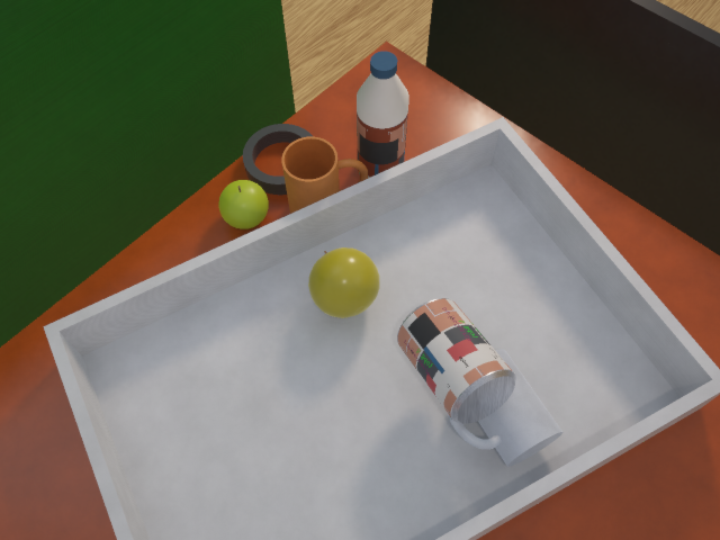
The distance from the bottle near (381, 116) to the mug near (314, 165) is 119 mm.
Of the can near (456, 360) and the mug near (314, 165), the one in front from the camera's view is the can.
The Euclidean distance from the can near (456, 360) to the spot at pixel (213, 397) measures 290 mm.
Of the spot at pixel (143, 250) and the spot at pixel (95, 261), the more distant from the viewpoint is the spot at pixel (95, 261).
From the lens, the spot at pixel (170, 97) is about 1149 mm away.
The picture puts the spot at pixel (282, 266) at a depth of 866 mm.
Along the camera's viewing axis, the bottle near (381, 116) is 810 mm out.
